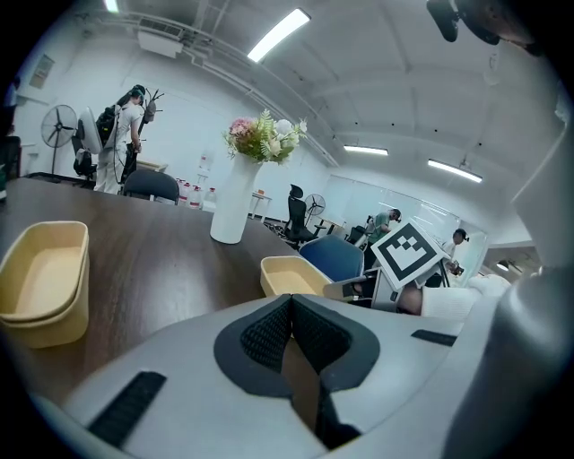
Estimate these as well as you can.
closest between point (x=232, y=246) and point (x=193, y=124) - point (x=232, y=246)
